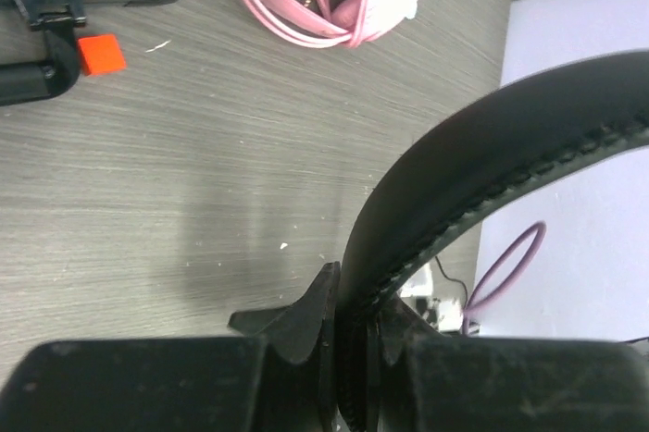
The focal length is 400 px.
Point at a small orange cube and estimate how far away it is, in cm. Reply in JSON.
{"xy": [99, 52], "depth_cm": 30.0}
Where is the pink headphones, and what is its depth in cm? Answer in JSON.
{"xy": [350, 25], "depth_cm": 43.3}
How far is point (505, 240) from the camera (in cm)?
84.4
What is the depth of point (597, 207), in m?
0.731
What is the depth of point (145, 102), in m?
0.350
